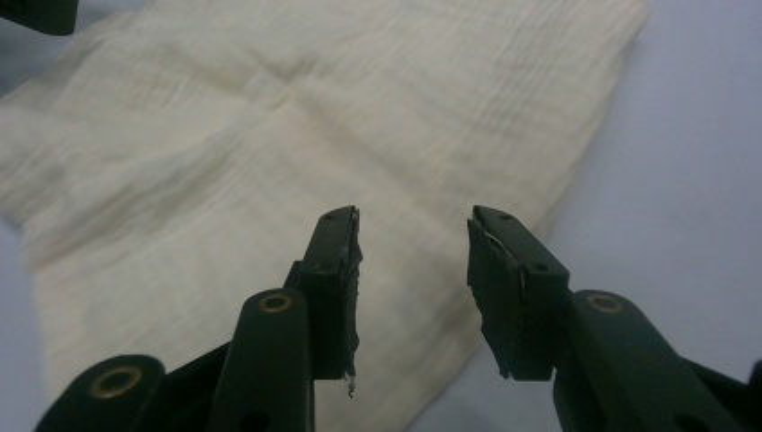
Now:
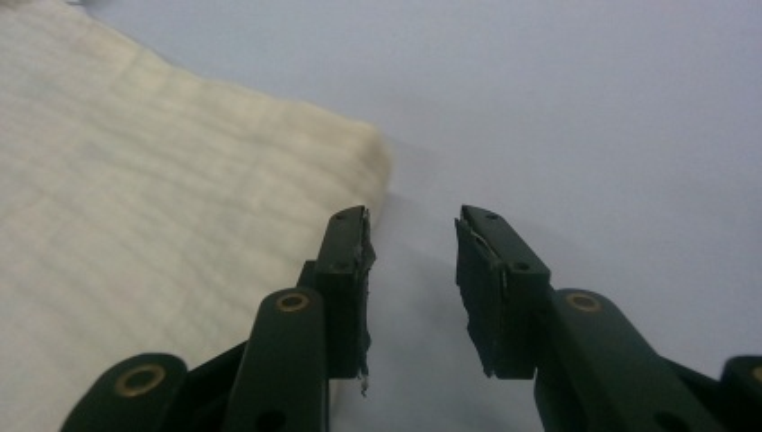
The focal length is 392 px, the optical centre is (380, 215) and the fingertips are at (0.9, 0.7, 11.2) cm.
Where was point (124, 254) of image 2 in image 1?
[390, 83]
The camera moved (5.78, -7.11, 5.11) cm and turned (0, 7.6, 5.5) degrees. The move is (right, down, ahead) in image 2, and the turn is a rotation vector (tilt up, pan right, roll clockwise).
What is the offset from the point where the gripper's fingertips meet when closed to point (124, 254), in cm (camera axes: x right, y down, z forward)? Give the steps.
In image 1: (390, 83)
Lens distortion: small
Corrected for the turn = (390, 83) rotated by (0, -7.6, -5.5) degrees = (325, 84)
Disparity in x = 325 − 124 = 201 px
Pixels from centre = 325 − 380 = -55 px
Depth = (focal length × move right − pixels from centre × move ahead) / disparity = (392 × 5.78 − (-55) × 5.11) / 201 = (2265.76 − (-281.05)) / 201 = 2546.81 / 201 = 12.7 cm
Right of the camera = (x − centre x) × depth / focal length = (124 − 380) × 12.7 / 392 = -8.3 cm
Down from the camera = (y − centre y) × depth / focal length = (254 − 215) × 12.7 / 392 = 1.3 cm
Offset = (right, down, depth) − fingertips = (-8.3, 1.3, 12.7) − (0.9, 0.7, 11.2) = (-9.2, 0.6, 1.5) cm
Between the fingers? no
